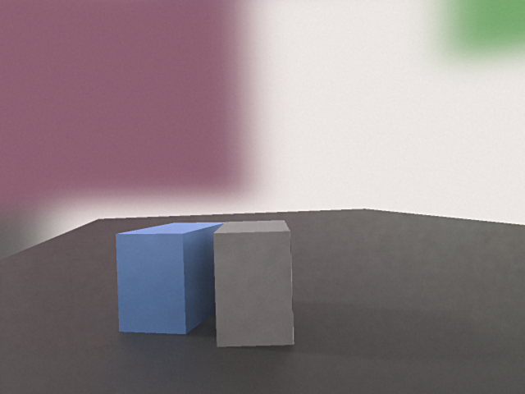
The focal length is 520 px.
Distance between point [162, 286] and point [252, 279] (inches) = 3 inches
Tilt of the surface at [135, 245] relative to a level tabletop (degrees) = 90 deg
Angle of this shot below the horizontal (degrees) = 1 deg
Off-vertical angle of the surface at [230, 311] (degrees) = 0 deg
